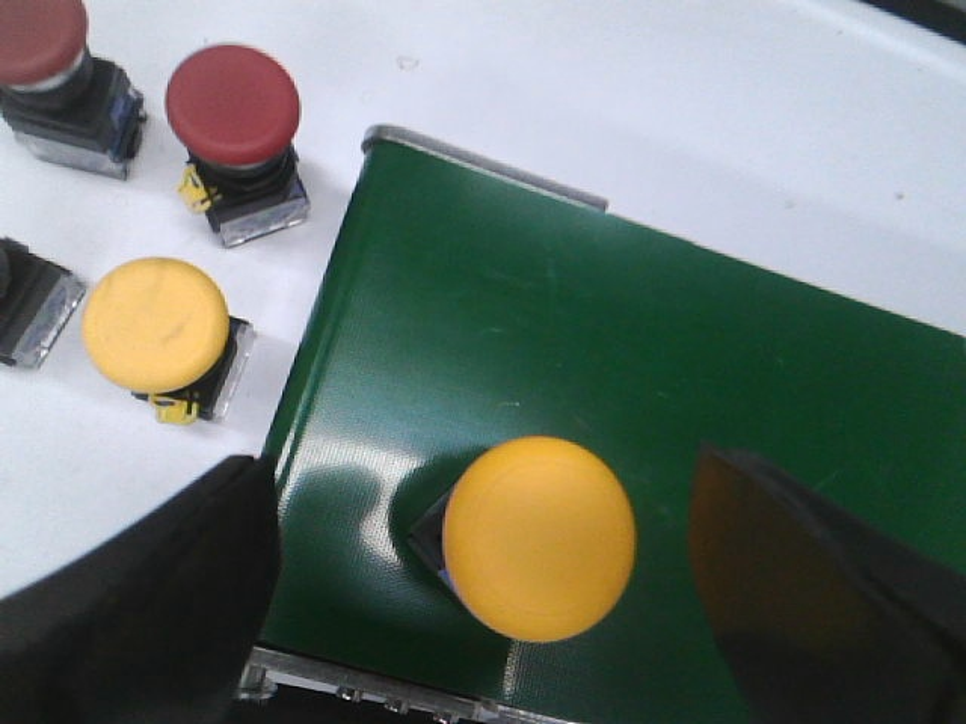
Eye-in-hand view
1. If the image were rotated by four quarter turns, would the red button near 233,98 sit on the left or right?
left
2. If a pan meant to centre the red button near 233,98 went the right way but far too far, which edge of the view would the red button near 233,98 drift toward, left or right?
right
3. After exchanging the positions of the yellow button near 538,524 and the red button near 233,98, would the camera see the red button near 233,98 as the nearer of the two?
yes
4. If a ripple spread out evenly in all directions from the camera, which object would it pass first, the yellow button near 538,524 or the red button near 233,98?
the yellow button
